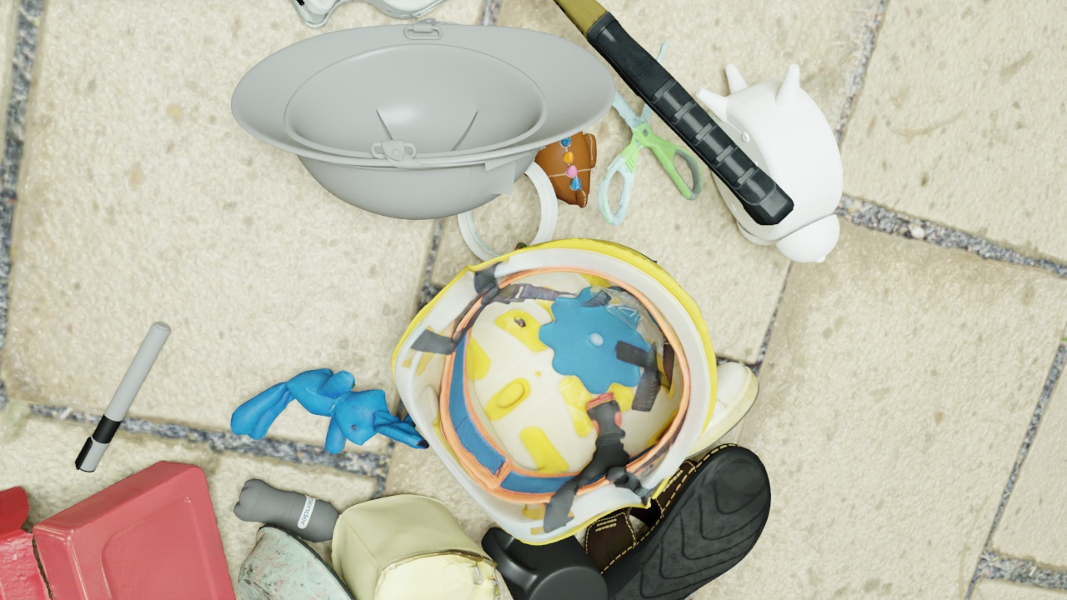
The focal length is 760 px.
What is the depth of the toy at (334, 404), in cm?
64.3
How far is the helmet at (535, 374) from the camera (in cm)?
58.0
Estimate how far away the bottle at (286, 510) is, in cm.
67.4
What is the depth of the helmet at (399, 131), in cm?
58.1
